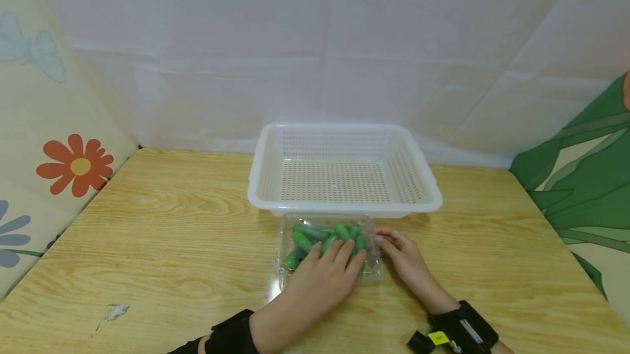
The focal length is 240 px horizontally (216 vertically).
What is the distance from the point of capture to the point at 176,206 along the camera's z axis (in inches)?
20.19

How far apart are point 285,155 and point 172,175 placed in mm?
291

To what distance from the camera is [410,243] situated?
1.334 feet

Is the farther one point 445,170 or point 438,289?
point 445,170

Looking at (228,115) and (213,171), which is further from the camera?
(213,171)

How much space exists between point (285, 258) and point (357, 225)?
5.84 inches

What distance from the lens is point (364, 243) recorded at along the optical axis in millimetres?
438

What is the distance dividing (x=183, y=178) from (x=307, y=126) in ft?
1.119

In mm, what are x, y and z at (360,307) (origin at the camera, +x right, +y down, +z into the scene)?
(74, 238, 391)

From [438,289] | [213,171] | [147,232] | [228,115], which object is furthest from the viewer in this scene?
[213,171]

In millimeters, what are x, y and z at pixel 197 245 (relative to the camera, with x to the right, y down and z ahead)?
(-232, 149, 451)

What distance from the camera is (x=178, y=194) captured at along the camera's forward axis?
0.536m

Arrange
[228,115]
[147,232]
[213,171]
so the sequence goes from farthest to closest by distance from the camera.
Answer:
[213,171] → [228,115] → [147,232]

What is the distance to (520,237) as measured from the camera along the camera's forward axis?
481mm

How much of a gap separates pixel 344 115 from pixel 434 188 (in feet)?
0.830

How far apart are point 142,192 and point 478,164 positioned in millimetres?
833

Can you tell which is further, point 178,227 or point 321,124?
point 321,124

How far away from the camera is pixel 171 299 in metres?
0.384

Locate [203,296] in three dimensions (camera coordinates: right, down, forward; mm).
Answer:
(-189, 225, 389)

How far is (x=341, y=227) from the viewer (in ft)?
1.390

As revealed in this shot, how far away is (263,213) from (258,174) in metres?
0.110

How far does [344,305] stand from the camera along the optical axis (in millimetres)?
395

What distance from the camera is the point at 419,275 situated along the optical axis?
14.79 inches
